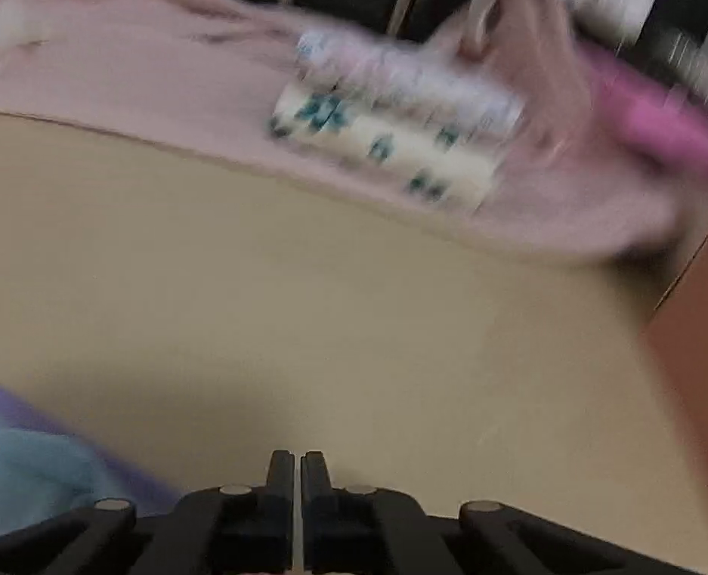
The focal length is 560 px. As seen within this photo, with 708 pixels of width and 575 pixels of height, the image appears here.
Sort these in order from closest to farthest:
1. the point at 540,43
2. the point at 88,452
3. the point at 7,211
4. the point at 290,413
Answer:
the point at 88,452 < the point at 290,413 < the point at 7,211 < the point at 540,43

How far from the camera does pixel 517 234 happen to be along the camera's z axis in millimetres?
392

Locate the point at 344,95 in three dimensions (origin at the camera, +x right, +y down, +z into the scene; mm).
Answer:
(-5, -126, 356)

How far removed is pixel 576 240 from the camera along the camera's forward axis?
40.4 centimetres

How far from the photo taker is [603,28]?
51.8 centimetres

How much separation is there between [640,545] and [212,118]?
0.37 meters

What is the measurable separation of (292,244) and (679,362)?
9.97 inches

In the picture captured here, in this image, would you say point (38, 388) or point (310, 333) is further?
point (310, 333)

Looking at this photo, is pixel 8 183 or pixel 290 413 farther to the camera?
pixel 8 183

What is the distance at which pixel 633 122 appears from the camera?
420mm

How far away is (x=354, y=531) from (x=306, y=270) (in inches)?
8.36

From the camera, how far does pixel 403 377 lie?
0.831ft

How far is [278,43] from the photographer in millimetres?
553

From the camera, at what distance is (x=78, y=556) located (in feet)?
0.21

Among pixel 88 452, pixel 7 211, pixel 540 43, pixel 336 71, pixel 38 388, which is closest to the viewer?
pixel 88 452

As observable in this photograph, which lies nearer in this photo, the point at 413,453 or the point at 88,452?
the point at 88,452

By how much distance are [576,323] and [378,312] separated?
144mm

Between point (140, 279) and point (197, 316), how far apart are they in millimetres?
35

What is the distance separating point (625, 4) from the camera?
493 mm

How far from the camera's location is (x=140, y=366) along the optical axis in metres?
0.21

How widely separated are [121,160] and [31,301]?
0.473 ft

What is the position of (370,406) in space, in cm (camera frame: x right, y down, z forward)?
(0.7, 4.9, 23.3)

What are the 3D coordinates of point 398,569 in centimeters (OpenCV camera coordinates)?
(0.7, 3.7, 6.8)
